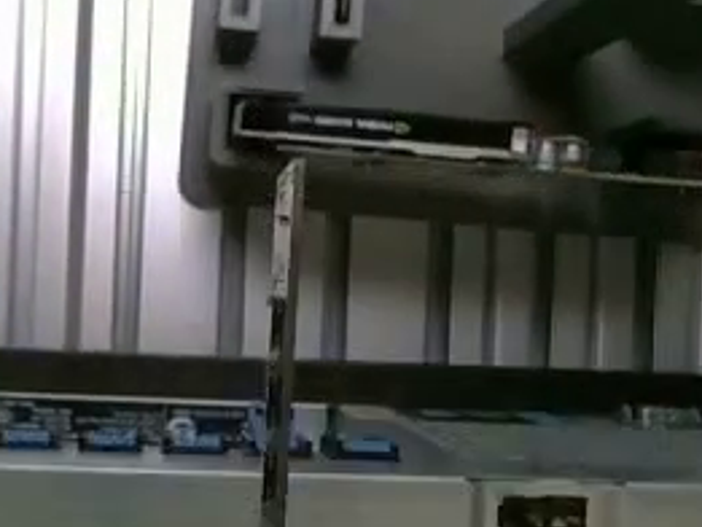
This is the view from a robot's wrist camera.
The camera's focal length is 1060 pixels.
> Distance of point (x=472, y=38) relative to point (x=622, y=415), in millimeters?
149 millimeters
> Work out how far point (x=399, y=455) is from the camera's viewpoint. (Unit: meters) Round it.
0.27 meters
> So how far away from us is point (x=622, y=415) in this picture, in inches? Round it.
16 inches
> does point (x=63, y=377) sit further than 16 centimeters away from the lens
yes
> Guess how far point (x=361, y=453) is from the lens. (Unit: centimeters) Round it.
25 centimeters
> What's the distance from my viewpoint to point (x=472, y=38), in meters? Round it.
0.41 meters
